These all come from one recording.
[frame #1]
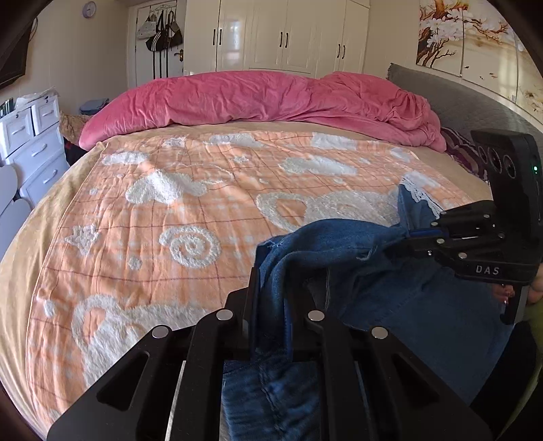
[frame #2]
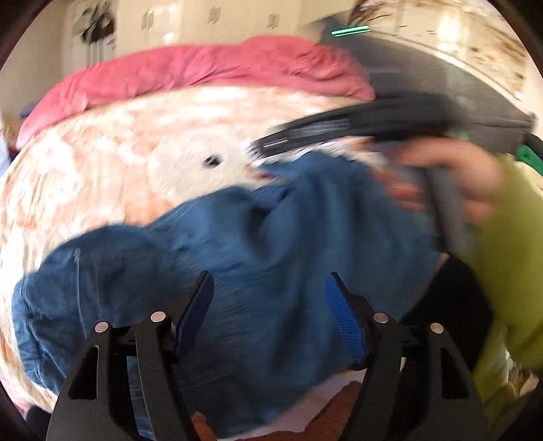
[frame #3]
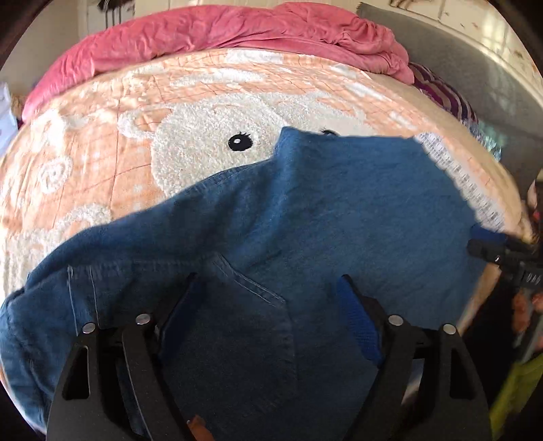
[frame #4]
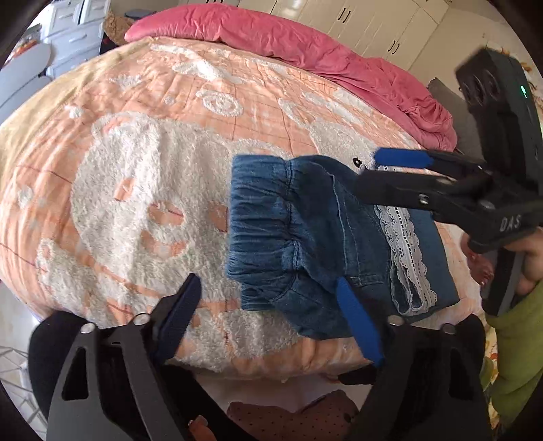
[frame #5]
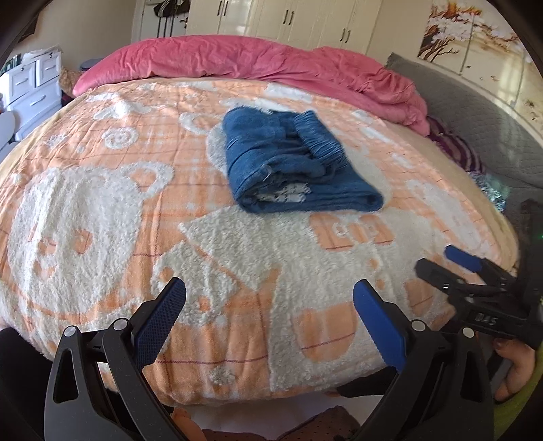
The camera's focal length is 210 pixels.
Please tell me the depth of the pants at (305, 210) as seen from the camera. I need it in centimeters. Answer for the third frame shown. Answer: 13.2
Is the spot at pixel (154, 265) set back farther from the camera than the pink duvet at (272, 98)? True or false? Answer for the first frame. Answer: False.
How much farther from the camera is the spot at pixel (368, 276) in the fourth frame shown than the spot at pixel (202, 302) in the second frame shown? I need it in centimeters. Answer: 4.2
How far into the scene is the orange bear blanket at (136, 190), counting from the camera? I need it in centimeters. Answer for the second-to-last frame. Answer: 13.9
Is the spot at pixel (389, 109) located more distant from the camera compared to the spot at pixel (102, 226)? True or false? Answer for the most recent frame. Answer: True.
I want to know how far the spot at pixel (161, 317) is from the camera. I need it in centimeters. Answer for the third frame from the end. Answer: 6.7
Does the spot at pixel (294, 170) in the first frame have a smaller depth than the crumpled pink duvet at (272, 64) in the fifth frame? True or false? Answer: True.
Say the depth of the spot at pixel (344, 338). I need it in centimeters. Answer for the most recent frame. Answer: 14.1
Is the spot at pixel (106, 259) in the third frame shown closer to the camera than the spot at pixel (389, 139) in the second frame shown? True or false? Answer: True.
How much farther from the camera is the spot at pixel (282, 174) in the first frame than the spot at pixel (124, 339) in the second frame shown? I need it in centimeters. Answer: 32.3
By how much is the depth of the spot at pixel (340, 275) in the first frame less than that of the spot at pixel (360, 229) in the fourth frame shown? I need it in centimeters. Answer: 3.2
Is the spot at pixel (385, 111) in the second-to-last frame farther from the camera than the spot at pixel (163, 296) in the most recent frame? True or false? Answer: True.
